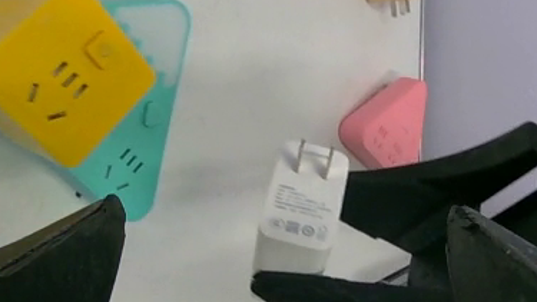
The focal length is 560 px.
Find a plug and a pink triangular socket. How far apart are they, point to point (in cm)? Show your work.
Plug: at (300, 222), depth ≈ 22.7 cm
Pink triangular socket: at (383, 133), depth ≈ 60.1 cm
Gap across the image ≈ 9.6 cm
Depth gap = 60.1 - 22.7 = 37.4 cm
Distance = sqrt(gap across the image^2 + depth gap^2) = sqrt(9.6^2 + 37.4^2) = 38.6 cm
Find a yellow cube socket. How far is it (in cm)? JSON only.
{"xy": [42, 59], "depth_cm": 22.0}
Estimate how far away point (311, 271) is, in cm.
23.0
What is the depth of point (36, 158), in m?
0.313
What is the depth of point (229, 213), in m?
0.453
